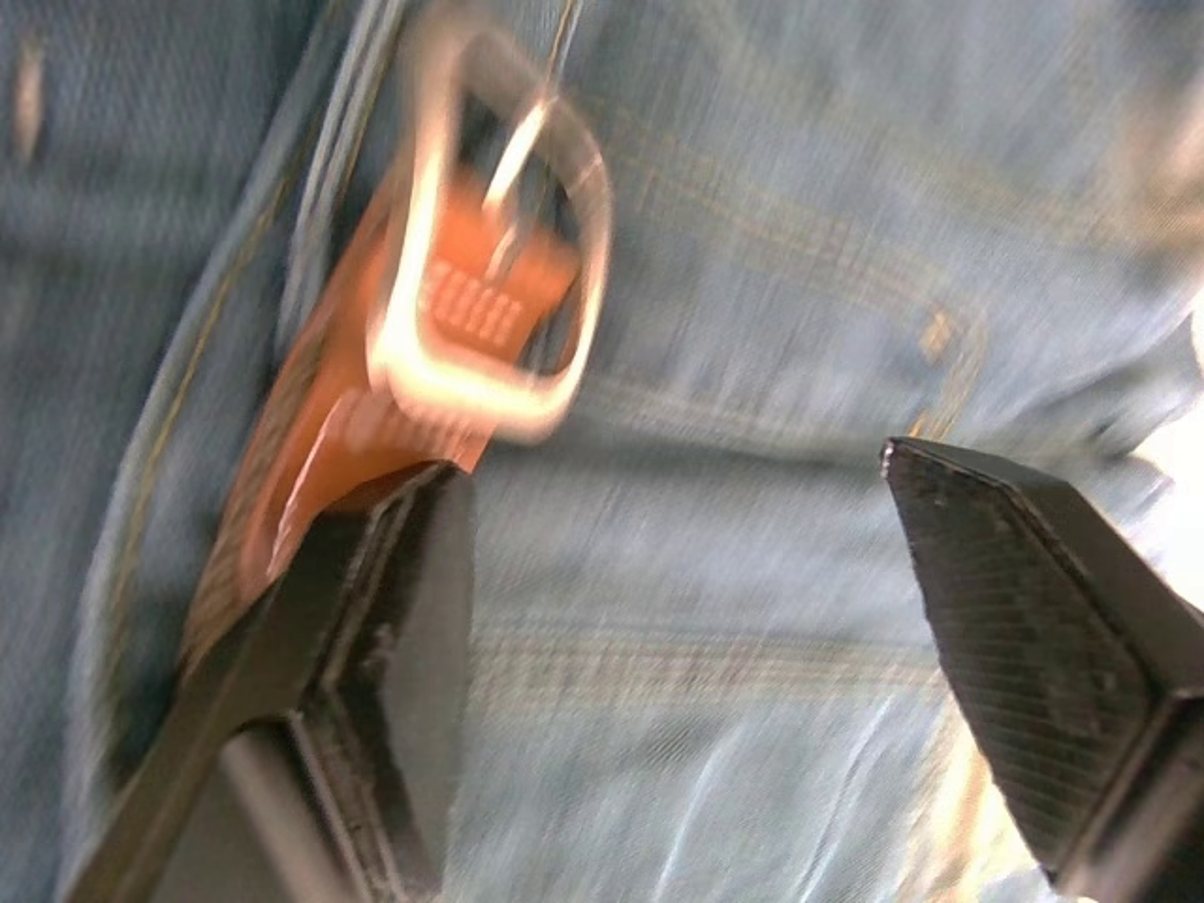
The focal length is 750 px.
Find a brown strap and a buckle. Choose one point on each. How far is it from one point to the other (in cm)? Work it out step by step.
Brown strap: pixel (328, 437), depth: about 8.6 cm
Buckle: pixel (458, 55), depth: about 9.3 cm
Offset across the image: about 5.0 cm
Depth offset = 9.3 - 8.6 = 0.7 cm
Distance = sqrt(offset across the image^2 + depth offset^2) = sqrt(5.0^2 + 0.7^2) = 5.0 cm
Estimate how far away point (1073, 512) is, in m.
0.072
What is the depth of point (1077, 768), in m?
0.065
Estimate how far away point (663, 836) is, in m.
0.161
